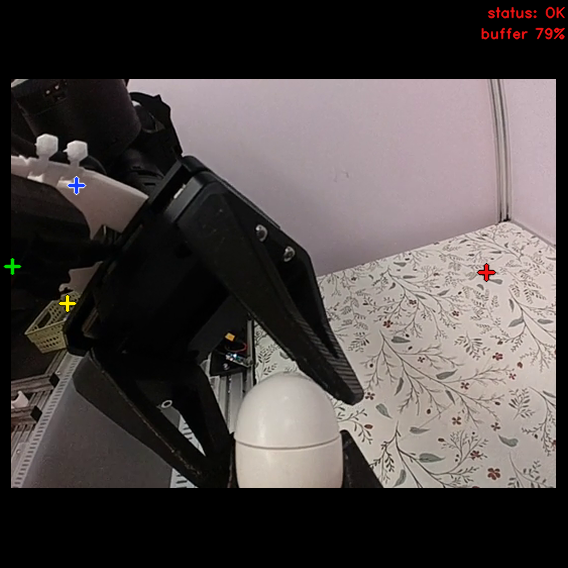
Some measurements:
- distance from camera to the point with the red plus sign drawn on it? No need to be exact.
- 63 cm.
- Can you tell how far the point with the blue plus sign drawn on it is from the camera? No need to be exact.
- 10 cm.
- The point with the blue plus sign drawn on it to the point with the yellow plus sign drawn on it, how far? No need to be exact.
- 108 cm.
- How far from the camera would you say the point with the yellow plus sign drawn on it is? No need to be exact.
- 97 cm.
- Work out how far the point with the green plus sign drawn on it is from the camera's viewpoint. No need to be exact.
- 7 cm.
